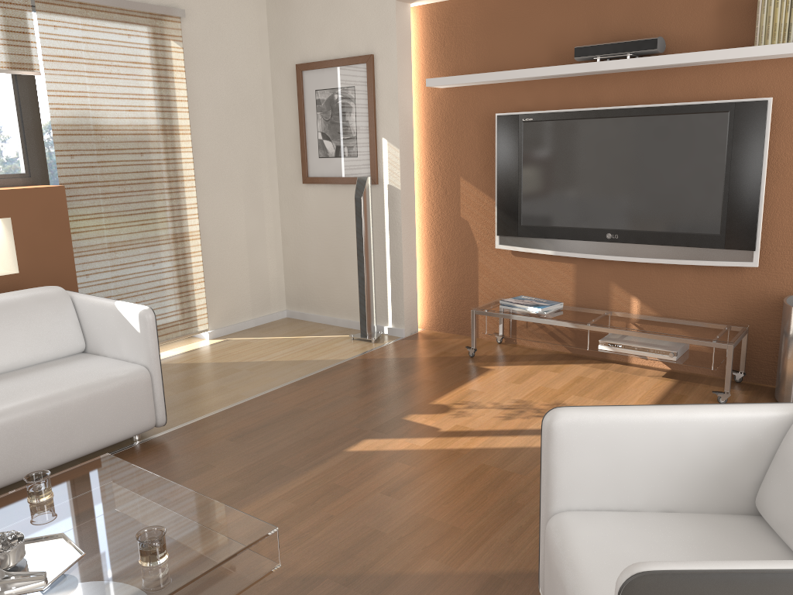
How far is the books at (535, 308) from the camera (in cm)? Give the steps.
Opposite edges: (500, 308), (562, 307)
Actual size ≈ 39.9 cm
Apparent size = √((562 − 500)² + (308 − 307)²) = 62 px
Focal length ≈ 690 px
Distance from the camera = focal length × actual size / apparent size = 690 × 39.9 / 62 = 444.0 cm
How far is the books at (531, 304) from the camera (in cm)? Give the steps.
Opposite edges: (501, 299), (558, 309)
Actual size ≈ 37.0 cm
Apparent size = √((558 − 501)² + (309 − 299)²) = 58 px
Distance from the camera = focal length × actual size / apparent size = 690 × 37.0 / 58 = 440.2 cm
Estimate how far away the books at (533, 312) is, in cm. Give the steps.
Opposite edges: (499, 308), (561, 310)
Actual size ≈ 39.7 cm
Apparent size = √((561 − 499)² + (310 − 308)²) = 62 px
Distance from the camera = focal length × actual size / apparent size = 690 × 39.7 / 62 = 441.8 cm
